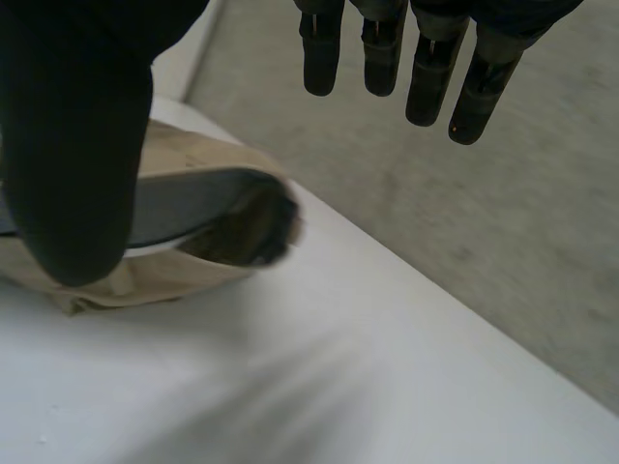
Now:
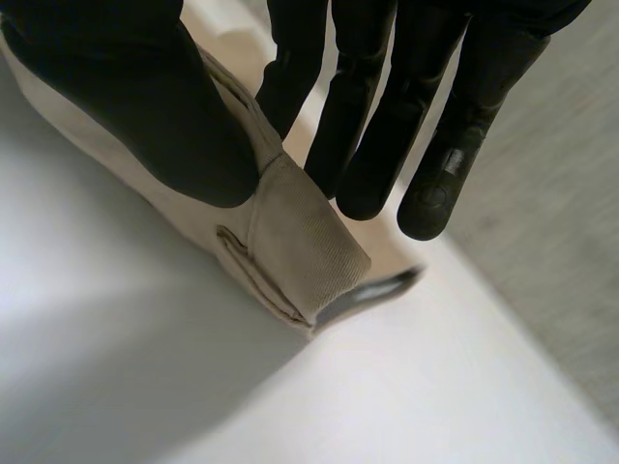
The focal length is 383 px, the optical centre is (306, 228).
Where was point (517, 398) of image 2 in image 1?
[545, 422]
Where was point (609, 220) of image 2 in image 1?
[573, 224]
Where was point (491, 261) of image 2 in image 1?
[480, 289]
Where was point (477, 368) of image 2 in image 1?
[493, 399]
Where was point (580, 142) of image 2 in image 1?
[522, 161]
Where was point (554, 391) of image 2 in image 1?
[583, 408]
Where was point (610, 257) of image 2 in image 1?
[586, 258]
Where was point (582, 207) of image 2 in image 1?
[545, 217]
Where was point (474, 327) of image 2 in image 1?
[480, 357]
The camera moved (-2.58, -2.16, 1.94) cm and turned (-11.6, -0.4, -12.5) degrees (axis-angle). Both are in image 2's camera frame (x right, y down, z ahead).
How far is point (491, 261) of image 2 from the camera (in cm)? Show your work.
In image 1: (480, 289)
Lens distortion: small
With the camera's turn undone = (480, 289) rotated by (11.6, 0.4, 12.5) degrees = (471, 247)
Parallax in x = 471 − 491 = -20 px
Pixels from centre = 471 − 306 = 165 px
Depth = (focal length × move right − pixels from centre × move ahead) / parallax = (383 × (-2.58) − 165 × 1.94) / (-20) = (-988.14 − 320.1) / (-20) = -1308.24 / (-20) = 65.4 cm
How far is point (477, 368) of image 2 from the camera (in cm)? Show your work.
In image 1: (493, 399)
Lens distortion: small
With the camera's turn undone = (493, 399) rotated by (11.6, 0.4, 12.5) degrees = (452, 347)
Parallax in x = 452 − 477 = -25 px
Pixels from centre = 452 − 306 = 146 px
Depth = (focal length × move right − pixels from centre × move ahead) / parallax = (383 × (-2.58) − 146 × 1.94) / (-25) = (-988.14 − 283.24) / (-25) = -1271.38 / (-25) = 50.9 cm
